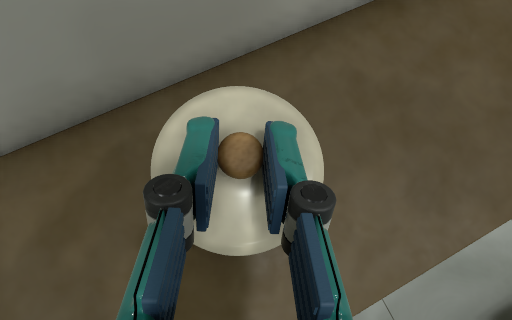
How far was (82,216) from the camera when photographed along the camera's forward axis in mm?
253

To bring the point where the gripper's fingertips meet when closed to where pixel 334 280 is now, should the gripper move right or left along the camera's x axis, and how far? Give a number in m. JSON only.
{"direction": "right", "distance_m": 0.026}

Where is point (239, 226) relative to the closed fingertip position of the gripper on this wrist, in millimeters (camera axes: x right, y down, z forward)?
(-1, 31, 18)

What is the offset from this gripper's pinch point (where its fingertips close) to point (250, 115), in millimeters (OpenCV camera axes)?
(4, -24, 30)

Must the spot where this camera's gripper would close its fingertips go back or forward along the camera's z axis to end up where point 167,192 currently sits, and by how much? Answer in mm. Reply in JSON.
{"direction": "back", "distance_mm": 38}

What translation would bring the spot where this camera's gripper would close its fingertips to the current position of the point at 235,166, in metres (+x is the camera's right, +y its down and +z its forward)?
(-0.002, 0.002, 0.004)

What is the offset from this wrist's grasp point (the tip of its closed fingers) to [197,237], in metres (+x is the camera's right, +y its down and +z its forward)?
(-0.021, 0.036, 0.018)

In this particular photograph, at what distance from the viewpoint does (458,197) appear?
28.1cm

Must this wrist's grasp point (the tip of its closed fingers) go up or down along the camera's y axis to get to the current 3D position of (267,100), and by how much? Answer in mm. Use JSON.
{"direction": "up", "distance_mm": 32}

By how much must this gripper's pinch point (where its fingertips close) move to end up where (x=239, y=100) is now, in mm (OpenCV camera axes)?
(-2, -32, 33)

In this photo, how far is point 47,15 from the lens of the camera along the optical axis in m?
0.164

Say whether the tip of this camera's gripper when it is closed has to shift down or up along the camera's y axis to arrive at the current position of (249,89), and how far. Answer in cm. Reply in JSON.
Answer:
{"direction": "up", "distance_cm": 3.9}

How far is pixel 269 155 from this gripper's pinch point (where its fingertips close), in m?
0.017

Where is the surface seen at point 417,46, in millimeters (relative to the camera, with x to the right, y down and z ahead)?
(156, -110, 313)

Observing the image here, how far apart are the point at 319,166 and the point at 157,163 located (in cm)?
8.2

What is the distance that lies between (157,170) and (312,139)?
8.0cm

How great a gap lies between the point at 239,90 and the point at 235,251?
8.3cm

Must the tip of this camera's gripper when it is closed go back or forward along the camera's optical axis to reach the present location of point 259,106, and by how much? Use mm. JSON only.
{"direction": "forward", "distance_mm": 33}

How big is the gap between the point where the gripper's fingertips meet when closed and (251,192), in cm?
2.5

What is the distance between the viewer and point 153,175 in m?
0.161
